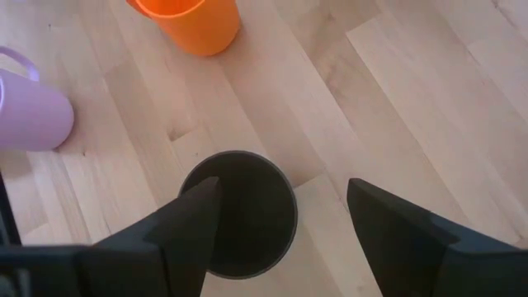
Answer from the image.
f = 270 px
Query: What is the remaining forward travel for the fingers to reach the orange mug seen at x=200, y=21, in mm?
Result: 174 mm.
Query: distance left right from fingers to the lilac mug seen at x=35, y=107, in mm?
Result: Left 255 mm.
Query: Please give the horizontal and the vertical move that line up the jaws with the handle seen at x=26, y=64. (in mm)
Result: Left 299 mm, then up 38 mm.
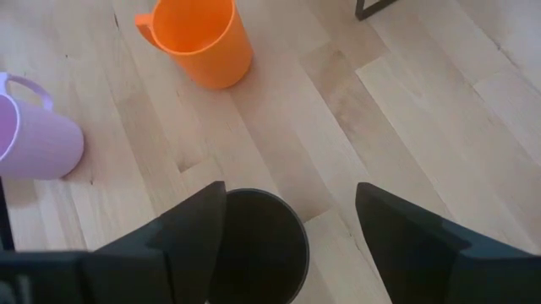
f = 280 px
Query: What is the remaining forward travel for the fingers to reach the black tumbler, in mm?
Result: 55 mm.
Query: distance left right from fingers to the black tumbler, in mm?
Result: Left 20 mm.
Query: Please give the horizontal and the vertical move that line up the jaws with the orange mug. (in mm)
Result: Left 98 mm, then up 78 mm.
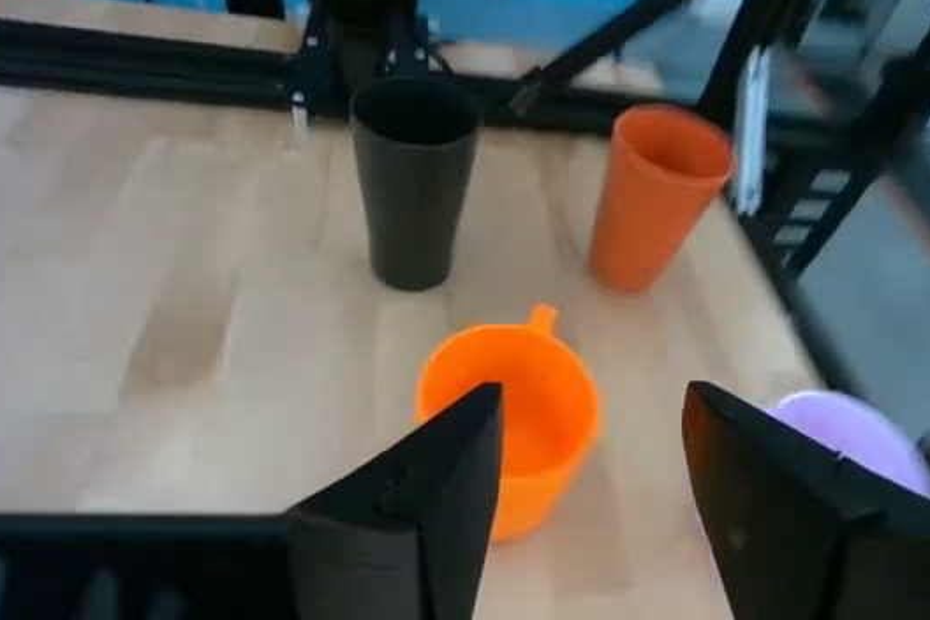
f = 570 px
Query: What is the remaining forward travel for the fingers to reach the cup seen at x=413, y=115, in mm?
Result: 304 mm.
Query: distance left right from fingers to the orange mug seen at x=511, y=354, in mm?
Result: Left 30 mm.
Query: Please give the horizontal and the vertical move that line up the jaws with the cup seen at x=413, y=115. (in mm)
Result: Left 100 mm, then up 48 mm.
